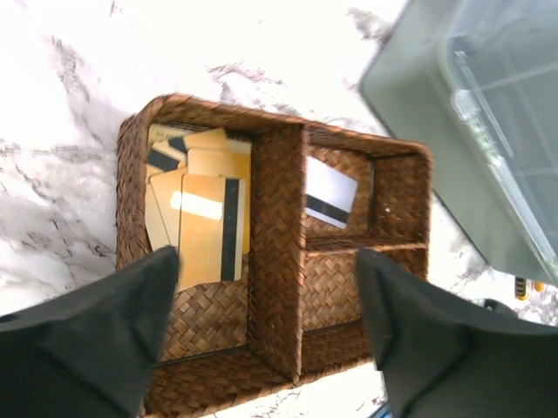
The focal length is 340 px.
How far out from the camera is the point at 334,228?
0.357 meters

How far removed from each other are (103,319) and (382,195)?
0.324 meters

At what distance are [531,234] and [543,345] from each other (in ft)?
1.379

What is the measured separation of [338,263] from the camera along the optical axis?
0.364 meters

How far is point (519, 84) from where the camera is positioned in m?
0.263

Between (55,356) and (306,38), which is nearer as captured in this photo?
(55,356)

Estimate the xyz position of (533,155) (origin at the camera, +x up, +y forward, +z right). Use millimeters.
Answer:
(53, 309, 230)

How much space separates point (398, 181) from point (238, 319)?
207 millimetres

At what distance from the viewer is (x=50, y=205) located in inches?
8.73

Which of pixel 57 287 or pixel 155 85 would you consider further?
pixel 155 85

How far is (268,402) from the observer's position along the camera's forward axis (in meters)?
0.324

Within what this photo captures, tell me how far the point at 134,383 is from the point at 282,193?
0.175 meters

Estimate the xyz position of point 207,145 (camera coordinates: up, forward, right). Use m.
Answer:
(0.053, 0.269, -0.059)

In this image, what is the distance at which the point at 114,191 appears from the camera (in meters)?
0.243

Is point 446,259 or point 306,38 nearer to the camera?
point 306,38

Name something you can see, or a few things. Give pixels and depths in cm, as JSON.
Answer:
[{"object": "white card", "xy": [330, 203], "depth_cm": 35.1}]

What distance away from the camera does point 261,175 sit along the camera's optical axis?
28.8cm

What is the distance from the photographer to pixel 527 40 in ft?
0.779
